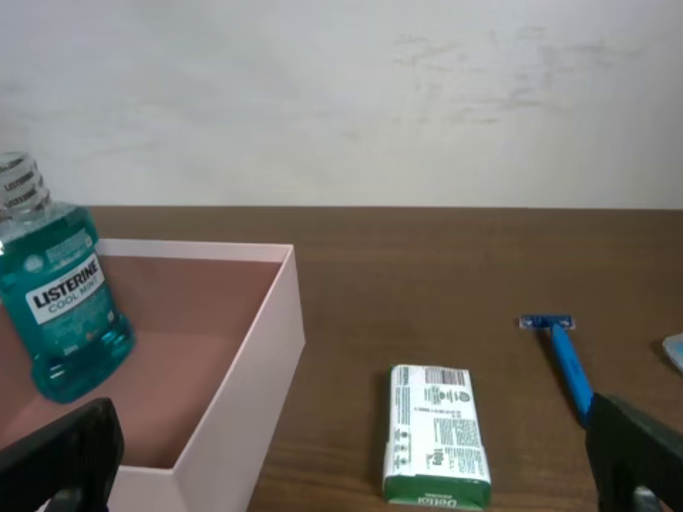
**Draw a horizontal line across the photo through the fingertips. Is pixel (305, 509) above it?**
No

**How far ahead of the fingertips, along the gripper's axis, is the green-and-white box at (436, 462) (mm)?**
107 millimetres

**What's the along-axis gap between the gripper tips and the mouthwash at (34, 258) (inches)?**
7.3 inches

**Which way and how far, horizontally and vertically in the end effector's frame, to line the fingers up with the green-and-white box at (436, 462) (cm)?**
5.0 centimetres right / 13.4 centimetres down

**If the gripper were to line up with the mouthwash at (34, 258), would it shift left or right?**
Left

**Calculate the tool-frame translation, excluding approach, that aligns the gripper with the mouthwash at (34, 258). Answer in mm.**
192 millimetres left / 49 millimetres down

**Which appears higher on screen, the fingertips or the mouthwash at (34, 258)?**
The mouthwash at (34, 258)

